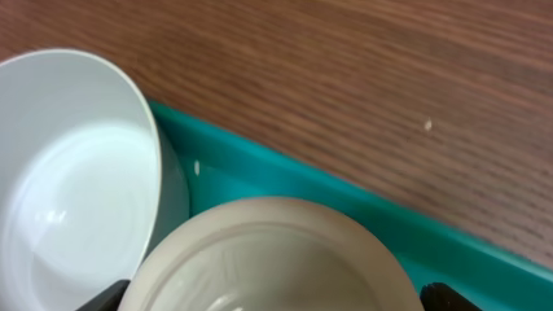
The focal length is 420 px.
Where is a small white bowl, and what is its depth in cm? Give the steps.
Location: (270, 301)
Endpoints: (127, 292), (415, 292)
Apparent size = 415 - 127 = 288 px
Actual size ~ 5.2 cm
Depth = focal length * actual size / apparent size = 420 * 5.2 / 288 = 7.6 cm
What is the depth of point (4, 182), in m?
0.188
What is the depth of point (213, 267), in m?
0.075
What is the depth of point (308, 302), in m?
0.072
